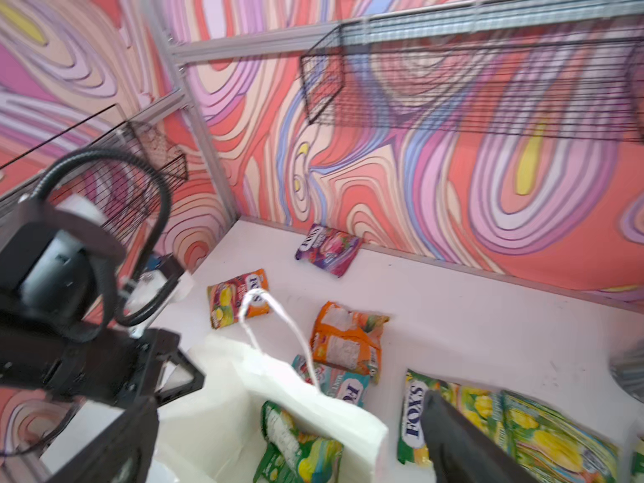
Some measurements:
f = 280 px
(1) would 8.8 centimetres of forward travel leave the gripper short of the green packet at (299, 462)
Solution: Yes.
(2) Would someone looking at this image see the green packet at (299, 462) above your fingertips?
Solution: No.
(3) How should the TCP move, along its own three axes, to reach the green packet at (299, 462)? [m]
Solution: 0.024 metres to the right, then 0.330 metres down, then 0.161 metres forward.
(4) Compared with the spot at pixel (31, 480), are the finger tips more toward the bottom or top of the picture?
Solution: Top.
